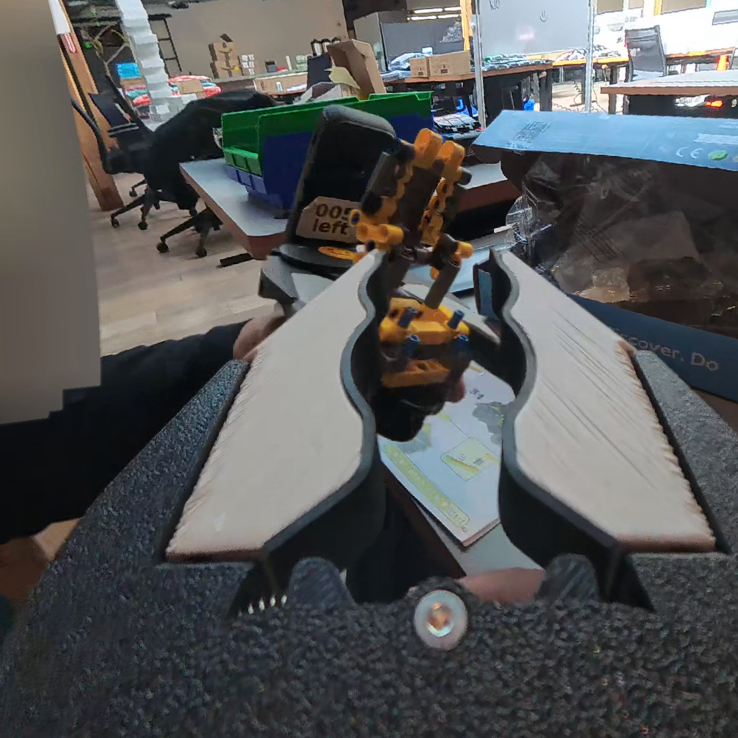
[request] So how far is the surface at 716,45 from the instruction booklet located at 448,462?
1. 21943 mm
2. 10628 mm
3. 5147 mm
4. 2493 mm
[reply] 3.
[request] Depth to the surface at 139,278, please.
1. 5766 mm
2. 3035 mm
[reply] 2.
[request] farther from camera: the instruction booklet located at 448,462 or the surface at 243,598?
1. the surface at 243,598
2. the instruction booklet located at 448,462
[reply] 2.
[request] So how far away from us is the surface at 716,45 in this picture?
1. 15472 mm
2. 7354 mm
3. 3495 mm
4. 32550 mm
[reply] 3.
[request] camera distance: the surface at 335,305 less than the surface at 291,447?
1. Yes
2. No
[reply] 2.
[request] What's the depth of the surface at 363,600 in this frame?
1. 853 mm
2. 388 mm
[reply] 2.
